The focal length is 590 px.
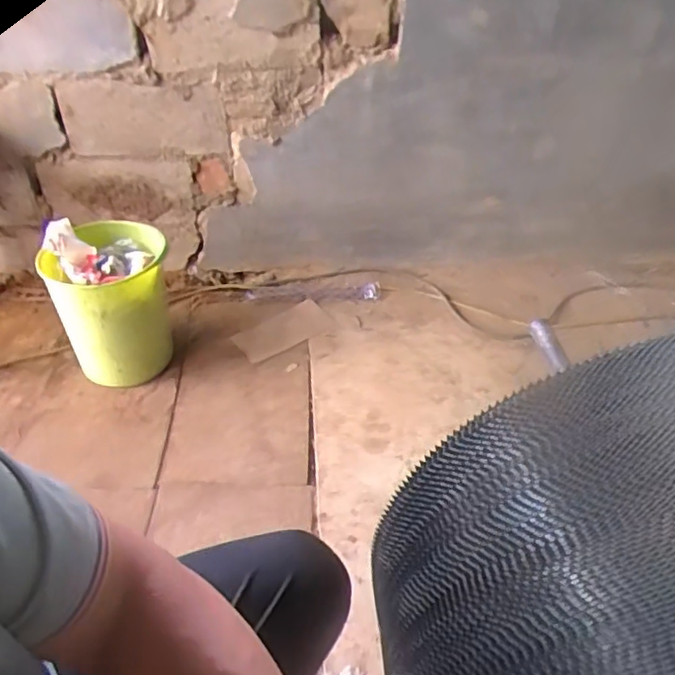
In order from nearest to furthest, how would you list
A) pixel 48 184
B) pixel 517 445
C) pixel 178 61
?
pixel 517 445, pixel 178 61, pixel 48 184

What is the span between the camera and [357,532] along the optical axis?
1.01 metres

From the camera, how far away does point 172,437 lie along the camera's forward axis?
3.757 ft

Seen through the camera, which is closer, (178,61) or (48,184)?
(178,61)

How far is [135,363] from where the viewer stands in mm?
1184

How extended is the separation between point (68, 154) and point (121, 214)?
0.16 metres

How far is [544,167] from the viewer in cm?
144.6

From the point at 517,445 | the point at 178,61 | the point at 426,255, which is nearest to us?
the point at 517,445

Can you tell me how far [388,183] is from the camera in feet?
4.55

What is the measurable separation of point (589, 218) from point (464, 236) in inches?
12.58

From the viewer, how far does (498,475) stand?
1.488ft

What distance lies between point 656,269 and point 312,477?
1130mm

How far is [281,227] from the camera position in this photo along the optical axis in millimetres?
1356

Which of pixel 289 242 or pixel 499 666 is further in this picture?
pixel 289 242

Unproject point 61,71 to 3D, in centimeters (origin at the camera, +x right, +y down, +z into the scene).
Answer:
(-50.0, -48.1, 107.4)

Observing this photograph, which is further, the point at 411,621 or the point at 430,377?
the point at 430,377

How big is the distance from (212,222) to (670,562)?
3.901ft

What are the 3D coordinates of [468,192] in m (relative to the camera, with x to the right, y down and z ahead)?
(0.319, -0.354, 1.448)

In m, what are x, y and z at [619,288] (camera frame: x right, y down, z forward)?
(0.751, -0.130, 1.582)

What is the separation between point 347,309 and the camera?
140.2 centimetres

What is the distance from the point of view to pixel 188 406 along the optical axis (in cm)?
119.2

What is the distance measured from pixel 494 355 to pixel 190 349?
671 millimetres

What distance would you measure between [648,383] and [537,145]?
3.704 ft
